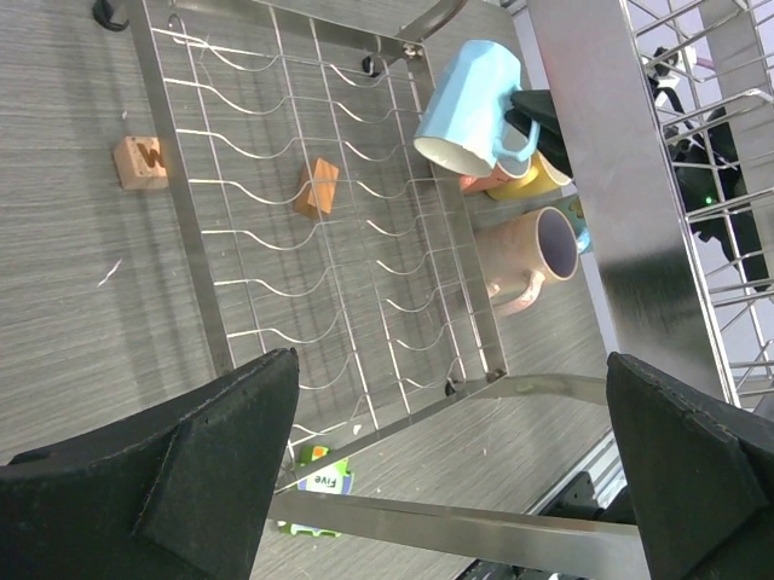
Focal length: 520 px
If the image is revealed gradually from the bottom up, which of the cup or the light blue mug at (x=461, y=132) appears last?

the light blue mug

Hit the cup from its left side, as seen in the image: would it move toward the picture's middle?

no

